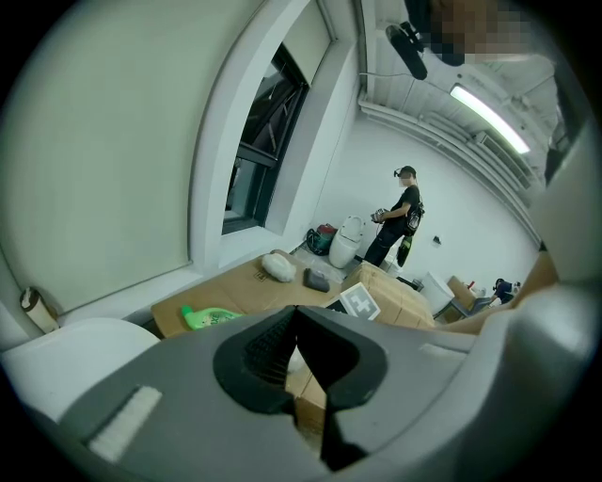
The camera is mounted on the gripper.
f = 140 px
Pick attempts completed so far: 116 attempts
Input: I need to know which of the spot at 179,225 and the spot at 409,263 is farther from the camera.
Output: The spot at 409,263
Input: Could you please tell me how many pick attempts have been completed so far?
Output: So far, 116 attempts have been completed.
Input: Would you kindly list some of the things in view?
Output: A green bottle, a dark pouch, a window, a person in black and a gripper
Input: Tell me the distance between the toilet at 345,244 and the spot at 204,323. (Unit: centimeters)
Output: ~208 cm
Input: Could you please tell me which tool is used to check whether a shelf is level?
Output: A spirit level
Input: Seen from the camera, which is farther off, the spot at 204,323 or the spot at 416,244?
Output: The spot at 416,244
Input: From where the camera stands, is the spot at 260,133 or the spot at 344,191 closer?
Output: The spot at 260,133
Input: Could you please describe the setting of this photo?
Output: It is an indoor room with white walls, a window and various items set around it.
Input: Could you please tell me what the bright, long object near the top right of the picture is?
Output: A ceiling light
